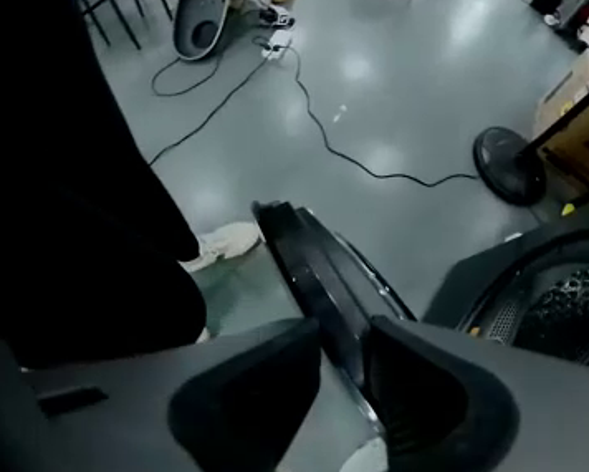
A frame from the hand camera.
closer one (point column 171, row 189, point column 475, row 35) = point column 171, row 189
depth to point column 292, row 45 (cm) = 109
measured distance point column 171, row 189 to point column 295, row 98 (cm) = 63
